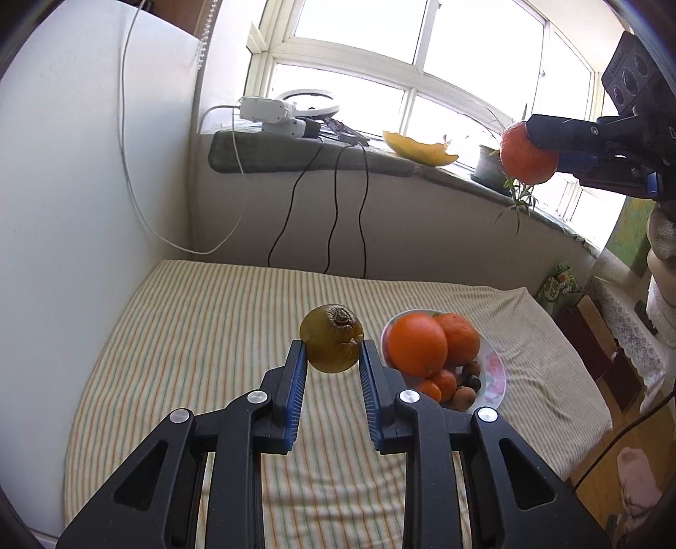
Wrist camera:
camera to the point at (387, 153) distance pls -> 510 millimeters
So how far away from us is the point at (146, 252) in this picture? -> 328 millimeters
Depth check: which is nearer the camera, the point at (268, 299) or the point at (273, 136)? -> the point at (268, 299)
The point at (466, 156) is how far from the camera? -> 1146 millimeters
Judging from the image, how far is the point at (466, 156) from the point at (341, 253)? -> 1082 millimeters
